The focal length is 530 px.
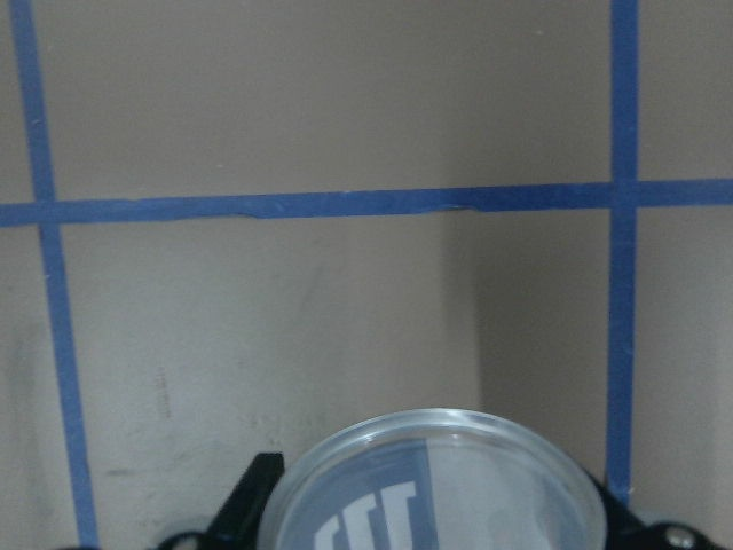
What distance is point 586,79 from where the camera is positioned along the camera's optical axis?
201 millimetres

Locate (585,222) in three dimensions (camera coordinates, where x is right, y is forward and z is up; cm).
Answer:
(8.6, 20.9, 2.1)

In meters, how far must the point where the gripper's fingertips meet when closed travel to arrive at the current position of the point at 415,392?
0.065

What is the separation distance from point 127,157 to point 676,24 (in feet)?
0.722

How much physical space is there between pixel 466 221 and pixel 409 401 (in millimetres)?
79

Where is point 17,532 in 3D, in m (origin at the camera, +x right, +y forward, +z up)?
(-0.167, 0.251, -0.121)

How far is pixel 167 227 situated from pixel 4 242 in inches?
2.96

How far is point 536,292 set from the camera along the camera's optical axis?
214 mm

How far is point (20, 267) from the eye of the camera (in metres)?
0.232

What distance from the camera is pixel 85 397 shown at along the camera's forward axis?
0.238 m

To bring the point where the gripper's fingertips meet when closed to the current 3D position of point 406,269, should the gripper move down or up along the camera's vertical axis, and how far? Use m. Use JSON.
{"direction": "up", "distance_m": 0.061}

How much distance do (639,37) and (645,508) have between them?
18.9 cm

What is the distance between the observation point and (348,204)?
0.216 meters

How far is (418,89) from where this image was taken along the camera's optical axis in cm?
20.7

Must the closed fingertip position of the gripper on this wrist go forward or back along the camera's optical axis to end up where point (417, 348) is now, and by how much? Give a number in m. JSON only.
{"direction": "forward", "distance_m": 0.061}

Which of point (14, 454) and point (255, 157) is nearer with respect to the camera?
point (255, 157)

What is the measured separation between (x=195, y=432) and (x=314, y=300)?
81 millimetres

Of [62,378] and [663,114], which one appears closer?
[663,114]

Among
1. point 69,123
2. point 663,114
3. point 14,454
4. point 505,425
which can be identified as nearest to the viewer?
point 505,425

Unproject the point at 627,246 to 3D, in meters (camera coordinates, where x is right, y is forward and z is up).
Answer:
(0.102, 0.209, 0.012)

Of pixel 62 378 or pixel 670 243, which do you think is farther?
pixel 62 378

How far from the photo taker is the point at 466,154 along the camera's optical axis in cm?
20.9

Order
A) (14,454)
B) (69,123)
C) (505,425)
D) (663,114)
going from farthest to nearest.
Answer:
1. (14,454)
2. (69,123)
3. (663,114)
4. (505,425)

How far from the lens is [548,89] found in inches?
8.00

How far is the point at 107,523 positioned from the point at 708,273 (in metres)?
0.282

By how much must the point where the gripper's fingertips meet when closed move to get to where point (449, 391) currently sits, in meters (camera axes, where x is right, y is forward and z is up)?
(0.022, 0.063, 0.010)

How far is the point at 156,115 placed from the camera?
0.713 feet
